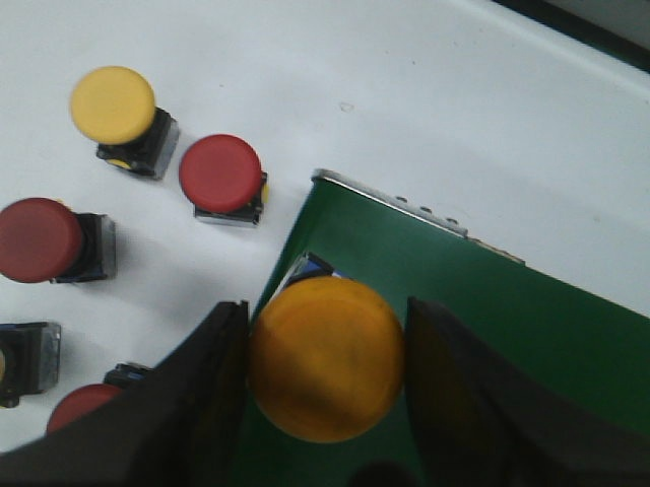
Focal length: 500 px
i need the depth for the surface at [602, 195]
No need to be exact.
331 mm
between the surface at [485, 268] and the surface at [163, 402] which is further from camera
the surface at [485, 268]
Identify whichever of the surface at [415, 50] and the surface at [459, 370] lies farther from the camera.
the surface at [415, 50]
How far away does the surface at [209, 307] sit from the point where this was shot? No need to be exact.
293 mm
